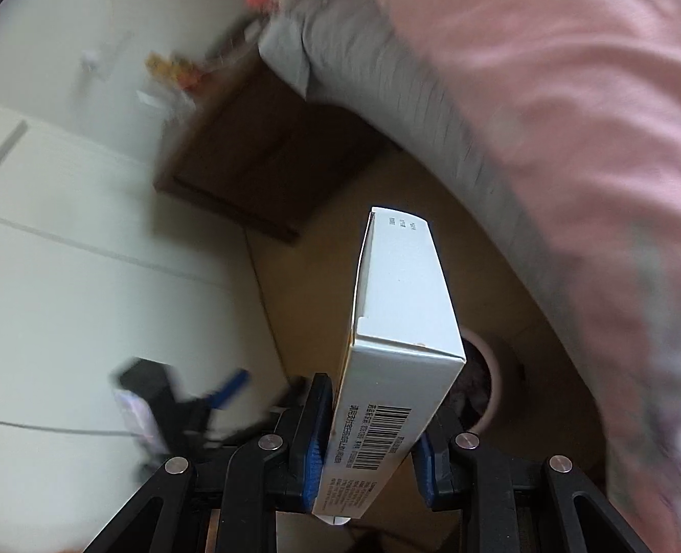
> depth from camera for the point at (x=470, y=75)
Use a full sentence.
Measured from the camera, the point at (x=470, y=75) is 13.9 centimetres away.
> Could you work out the distance between the point at (x=188, y=393) and the point at (x=344, y=480)? Use a full sentence.
The actual distance between the point at (x=188, y=393) and the point at (x=344, y=480) is close to 64.1 centimetres.
> What's the depth of the point at (x=344, y=480) in this frame? Use a full sentence.
Seen from the camera, the point at (x=344, y=480) lies at a depth of 9.1 centimetres.
